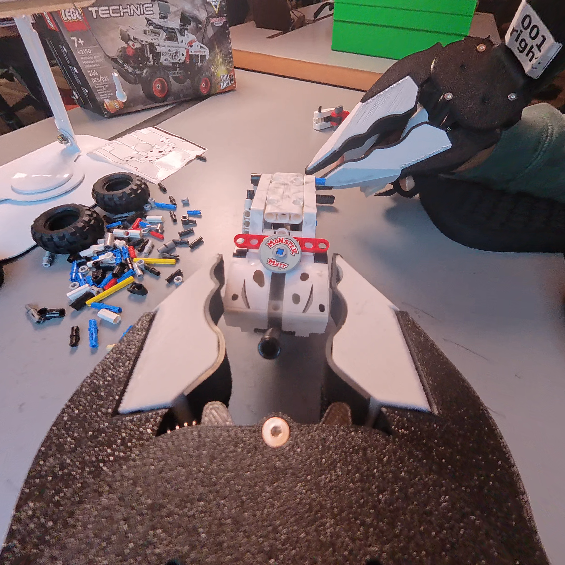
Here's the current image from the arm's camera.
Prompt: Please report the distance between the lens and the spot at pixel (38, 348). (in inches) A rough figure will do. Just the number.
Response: 7

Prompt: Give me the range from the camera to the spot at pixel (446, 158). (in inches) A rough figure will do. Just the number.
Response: 7

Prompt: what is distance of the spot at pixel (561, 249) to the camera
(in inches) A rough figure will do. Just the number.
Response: 10

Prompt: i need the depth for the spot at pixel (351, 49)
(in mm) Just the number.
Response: 568

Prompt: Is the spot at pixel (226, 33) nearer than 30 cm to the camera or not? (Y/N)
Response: N

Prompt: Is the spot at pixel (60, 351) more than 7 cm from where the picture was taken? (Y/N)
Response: Y

